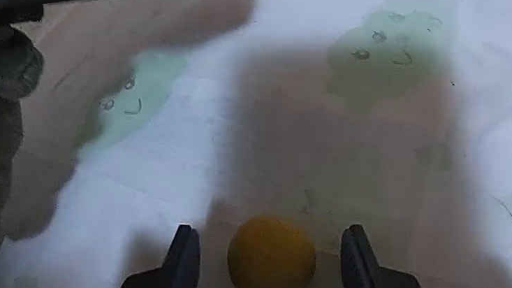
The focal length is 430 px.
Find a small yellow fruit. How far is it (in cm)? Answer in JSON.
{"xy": [272, 257], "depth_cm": 10.8}
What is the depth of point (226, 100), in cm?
18.4
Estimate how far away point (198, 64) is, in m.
0.20
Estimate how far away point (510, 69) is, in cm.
15.7
